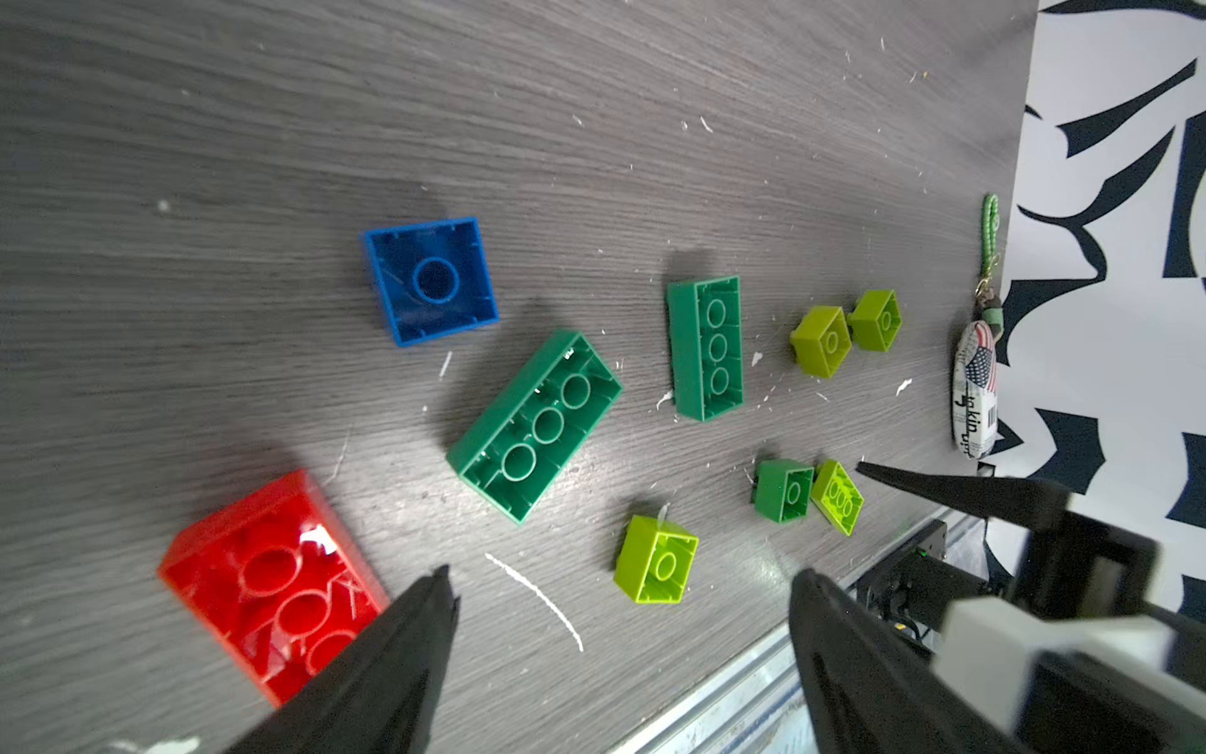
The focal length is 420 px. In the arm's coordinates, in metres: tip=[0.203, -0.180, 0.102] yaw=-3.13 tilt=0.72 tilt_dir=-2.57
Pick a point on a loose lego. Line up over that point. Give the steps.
Loose lego: pixel (536, 423)
Where the gripper would land: (501, 498)
Gap right in the picture ≈ 0.017 m
Gap up in the picture ≈ 0.022 m
Picture right, in the arm's axes = (cos(yaw), sin(yaw)) = (cos(-3.13), sin(-3.13)) = (-1.000, -0.012)
Picture up, in the arm's axes = (-sin(yaw), cos(yaw)) = (0.012, -1.000)
Move = gap right × picture right + gap up × picture up = 0.017 × (-1.000, -0.012) + 0.022 × (0.012, -1.000) = (-0.017, -0.022) m
Goal = tip + move = (0.203, -0.180) + (-0.017, -0.022) = (0.186, -0.202) m
Length of the move = √((-0.017)² + (-0.022)²) = 0.028 m
Lined up before the move (within 0.02 m)? 0.028 ≥ 0.02, so no
